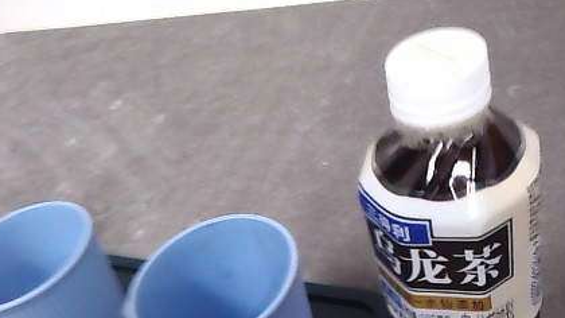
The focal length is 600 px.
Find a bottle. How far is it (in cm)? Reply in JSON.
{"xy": [448, 192], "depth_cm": 18.0}
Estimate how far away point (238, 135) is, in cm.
55.7
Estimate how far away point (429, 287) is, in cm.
20.1
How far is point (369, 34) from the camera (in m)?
0.621
